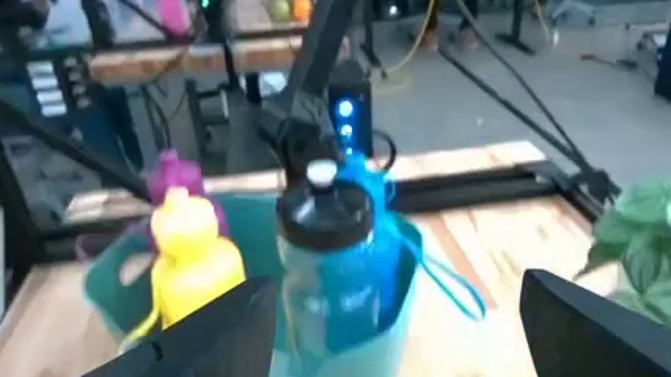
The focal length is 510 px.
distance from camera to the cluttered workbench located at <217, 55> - 157.7 cm
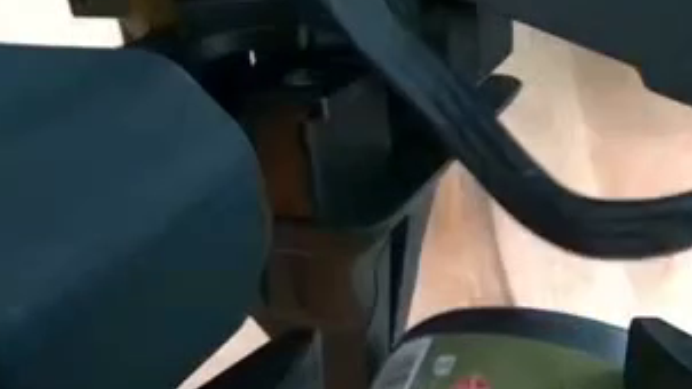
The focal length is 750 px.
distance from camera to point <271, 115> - 10.7 cm
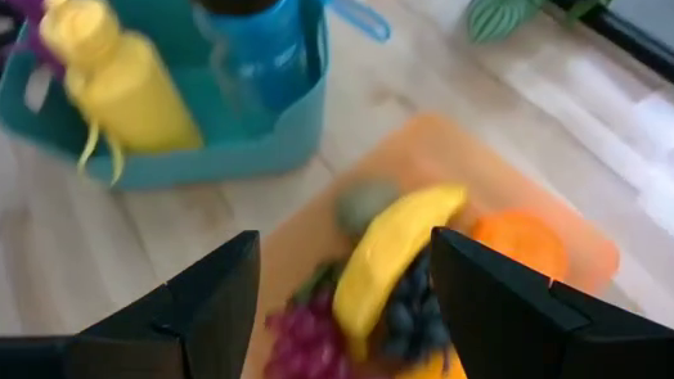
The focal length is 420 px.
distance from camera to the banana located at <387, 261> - 28.6 cm
